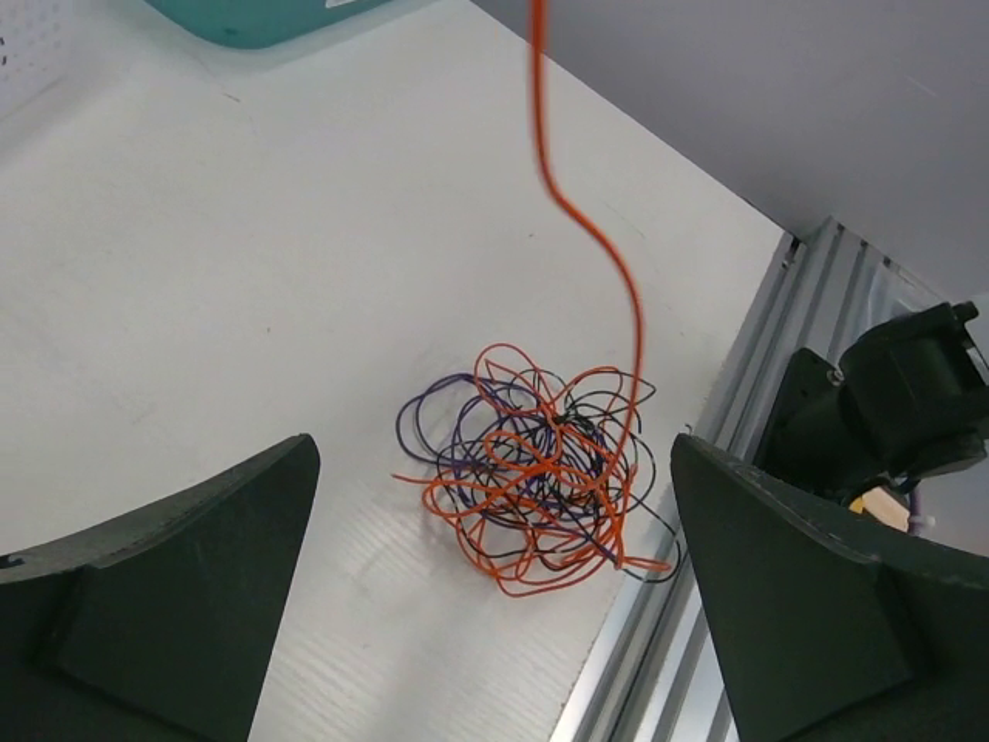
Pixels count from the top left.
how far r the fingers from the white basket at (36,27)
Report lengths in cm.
38.8cm
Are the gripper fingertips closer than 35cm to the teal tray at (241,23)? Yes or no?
No
